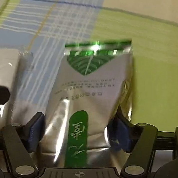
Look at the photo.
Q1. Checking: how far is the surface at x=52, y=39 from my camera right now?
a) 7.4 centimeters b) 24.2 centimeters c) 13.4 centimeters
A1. b)

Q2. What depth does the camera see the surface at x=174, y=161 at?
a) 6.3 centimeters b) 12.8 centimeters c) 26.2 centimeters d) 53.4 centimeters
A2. a)

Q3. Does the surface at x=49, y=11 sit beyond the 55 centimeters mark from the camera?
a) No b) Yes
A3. a)

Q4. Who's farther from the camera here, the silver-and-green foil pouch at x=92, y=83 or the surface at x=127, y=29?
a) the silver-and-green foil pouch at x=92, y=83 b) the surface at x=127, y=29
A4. b)

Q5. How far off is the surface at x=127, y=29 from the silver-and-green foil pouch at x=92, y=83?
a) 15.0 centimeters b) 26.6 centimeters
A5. a)

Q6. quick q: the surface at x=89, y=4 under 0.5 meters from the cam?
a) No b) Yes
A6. b)

